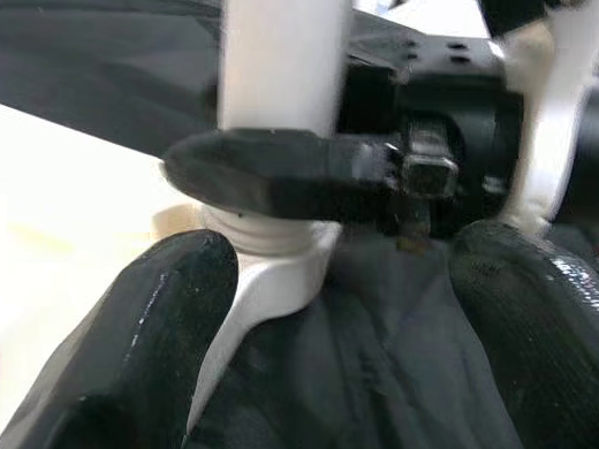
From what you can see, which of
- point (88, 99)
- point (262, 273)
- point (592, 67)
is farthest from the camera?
point (88, 99)

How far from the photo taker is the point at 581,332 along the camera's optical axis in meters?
0.06

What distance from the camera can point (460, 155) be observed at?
121 millimetres

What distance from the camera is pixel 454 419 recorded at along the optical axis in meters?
0.17

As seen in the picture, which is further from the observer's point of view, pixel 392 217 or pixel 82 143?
pixel 82 143

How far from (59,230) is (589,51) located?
16.5cm

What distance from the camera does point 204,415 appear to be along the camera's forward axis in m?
0.15

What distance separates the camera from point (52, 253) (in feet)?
0.52

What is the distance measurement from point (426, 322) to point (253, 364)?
0.254 feet

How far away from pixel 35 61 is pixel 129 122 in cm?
9.9

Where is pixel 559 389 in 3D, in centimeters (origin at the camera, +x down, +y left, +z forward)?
(2.2, -3.5, 6.3)

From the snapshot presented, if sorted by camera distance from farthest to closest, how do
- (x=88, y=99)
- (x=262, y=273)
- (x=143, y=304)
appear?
(x=88, y=99)
(x=262, y=273)
(x=143, y=304)

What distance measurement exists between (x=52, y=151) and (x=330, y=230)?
4.65 inches

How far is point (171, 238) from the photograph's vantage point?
0.09m

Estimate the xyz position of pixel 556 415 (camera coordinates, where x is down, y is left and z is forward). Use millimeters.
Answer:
(26, -35, 64)

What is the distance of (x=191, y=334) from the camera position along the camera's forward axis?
0.250ft

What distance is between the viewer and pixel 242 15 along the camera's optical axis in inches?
4.84

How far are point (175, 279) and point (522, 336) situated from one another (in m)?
0.05

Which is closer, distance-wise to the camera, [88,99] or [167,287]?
[167,287]

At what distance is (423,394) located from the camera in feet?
0.56

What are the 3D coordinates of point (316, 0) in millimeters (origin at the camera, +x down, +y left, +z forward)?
(-57, -4, 117)

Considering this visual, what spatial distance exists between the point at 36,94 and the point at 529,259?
29.1 cm

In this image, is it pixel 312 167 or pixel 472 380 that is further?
pixel 472 380
